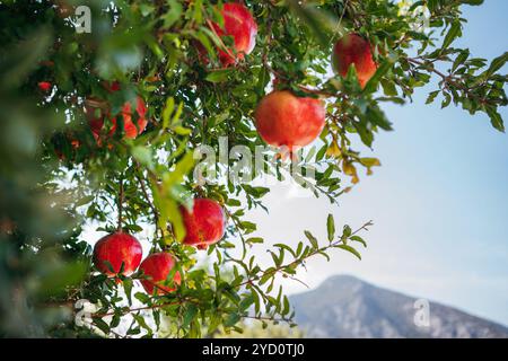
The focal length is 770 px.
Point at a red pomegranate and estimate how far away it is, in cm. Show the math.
Position in the image: (289, 120)
Edges: (254, 116), (324, 122)
Apparent span = sqrt((324 - 254)^2 + (122 - 116)^2) = 70 px
Actual span ≈ 9.7 cm
Distance from the camera = focal length * actual span / apparent span = 770 * 9.7 / 70 = 106.7 cm
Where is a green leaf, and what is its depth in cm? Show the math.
Position in the image: (377, 76)
Edges: (365, 93), (390, 60)
Apparent span = sqrt((390 - 365)^2 + (93 - 60)^2) = 41 px
Actual span ≈ 5.3 cm
Distance from the camera = focal length * actual span / apparent span = 770 * 5.3 / 41 = 99.5 cm
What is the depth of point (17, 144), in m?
0.668
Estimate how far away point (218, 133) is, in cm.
150.5
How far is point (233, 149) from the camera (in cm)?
147.2
